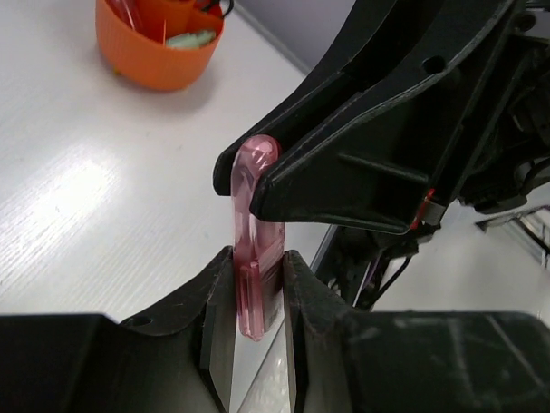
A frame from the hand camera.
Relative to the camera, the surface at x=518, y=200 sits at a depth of 0.251 metres.
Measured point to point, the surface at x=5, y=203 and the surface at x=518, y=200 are 0.452 metres apart.
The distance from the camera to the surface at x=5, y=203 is 0.349 metres.
